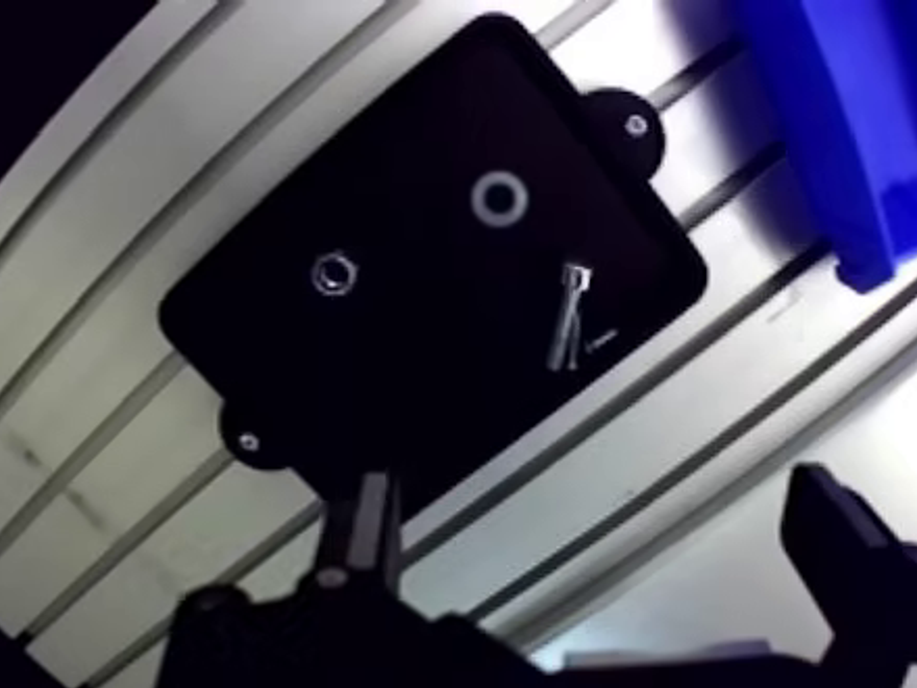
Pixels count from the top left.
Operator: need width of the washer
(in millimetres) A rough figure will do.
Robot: 23 mm.
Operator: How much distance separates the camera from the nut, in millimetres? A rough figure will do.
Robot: 333 mm.
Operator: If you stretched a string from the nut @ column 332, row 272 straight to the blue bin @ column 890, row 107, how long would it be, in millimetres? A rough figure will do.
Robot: 266 mm.
